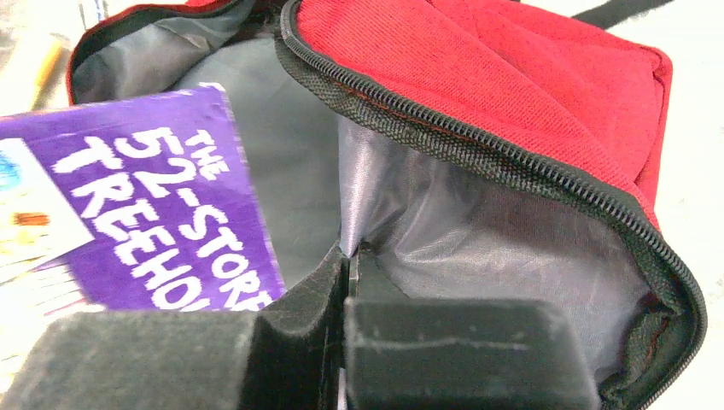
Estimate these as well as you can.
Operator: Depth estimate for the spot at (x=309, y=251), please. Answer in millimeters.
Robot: 301 mm
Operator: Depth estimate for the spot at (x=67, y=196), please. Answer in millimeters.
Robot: 121 mm
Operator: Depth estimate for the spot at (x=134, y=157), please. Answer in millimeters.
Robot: 131 mm
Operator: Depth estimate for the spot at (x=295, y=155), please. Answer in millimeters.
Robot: 307 mm
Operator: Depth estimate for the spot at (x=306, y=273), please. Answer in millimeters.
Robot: 299 mm
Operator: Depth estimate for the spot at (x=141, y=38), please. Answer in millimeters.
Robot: 239 mm
